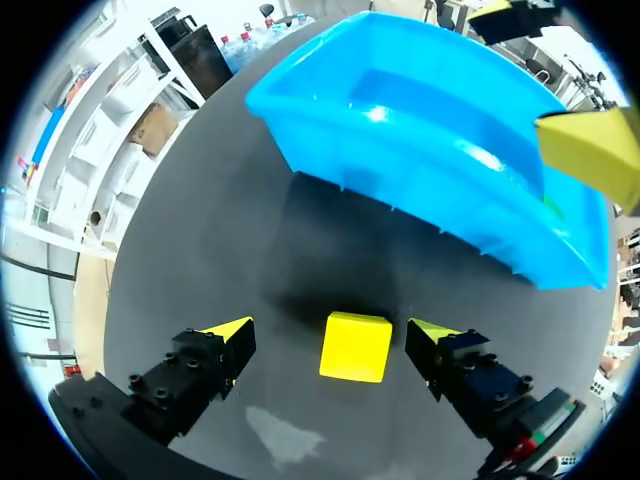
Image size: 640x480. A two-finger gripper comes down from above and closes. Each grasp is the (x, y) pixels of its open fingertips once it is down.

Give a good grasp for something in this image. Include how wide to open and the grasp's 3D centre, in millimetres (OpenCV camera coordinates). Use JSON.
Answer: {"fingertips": [[308, 333], [399, 345]], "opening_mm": 53, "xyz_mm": [14, 54, 109]}

